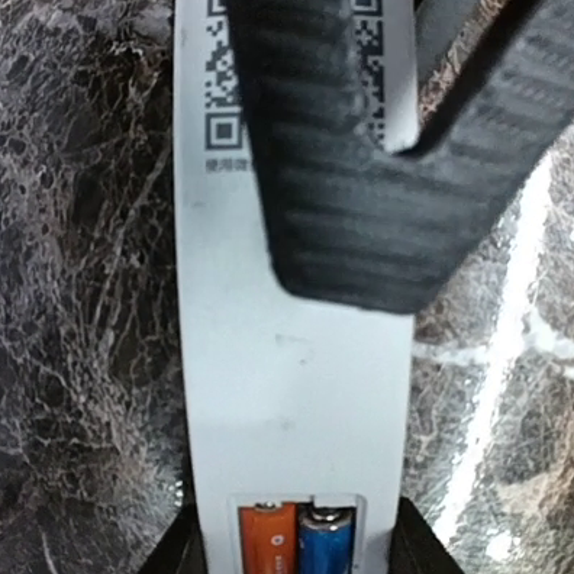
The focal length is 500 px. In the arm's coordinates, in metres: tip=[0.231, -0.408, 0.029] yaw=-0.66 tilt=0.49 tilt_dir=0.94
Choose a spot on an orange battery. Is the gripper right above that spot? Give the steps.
Orange battery: at (267, 525)
Spot straight below the gripper: (298, 523)
Gap right in the image ≈ -0.006 m
Gap up in the image ≈ 0.007 m
Image right, in the arm's axes = (cos(yaw), sin(yaw)) = (cos(-0.66), sin(-0.66)) = (0.790, -0.613)
Image up, in the arm's axes = (-sin(yaw), cos(yaw)) = (0.613, 0.790)
Move = gap right × image right + gap up × image up = -0.006 × (0.790, -0.613) + 0.007 × (0.613, 0.790) = (0.000, 0.009) m
Target = tip + move = (0.231, -0.408) + (0.000, 0.009) = (0.231, -0.399) m
Distance to move = √(0.000² + 0.009²) = 0.009 m
Lined up (within 0.02 m)? 0.009 < 0.02, so yes
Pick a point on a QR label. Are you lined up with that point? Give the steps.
QR label: at (226, 134)
Spot straight below the gripper: (298, 523)
Gap right in the image ≈ -0.008 m
Gap up in the image ≈ 0.069 m
Image right, in the arm's axes = (cos(yaw), sin(yaw)) = (cos(-0.66), sin(-0.66)) = (0.790, -0.613)
Image up, in the arm's axes = (-sin(yaw), cos(yaw)) = (0.613, 0.790)
Move = gap right × image right + gap up × image up = -0.008 × (0.790, -0.613) + 0.069 × (0.613, 0.790) = (0.036, 0.059) m
Target = tip + move = (0.231, -0.408) + (0.036, 0.059) = (0.267, -0.349) m
Distance to move = √(0.036² + 0.059²) = 0.069 m
Lined up (within 0.02 m)? 0.069 ≥ 0.02, so no
